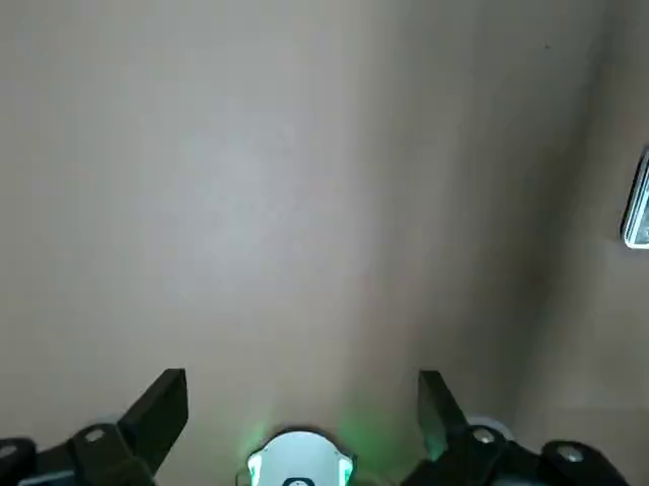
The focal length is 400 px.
### From where this photo was taken, how far away is pixel [138, 116] (millimetres)?
521

### what depth is pixel [408, 188] at
(Unit: millimetres)
557

### From pixel [408, 188], how far is pixel [560, 411] (millimetres)?
499

### Need depth of pixel [560, 411] from the camera. (Unit: millimetres)
692

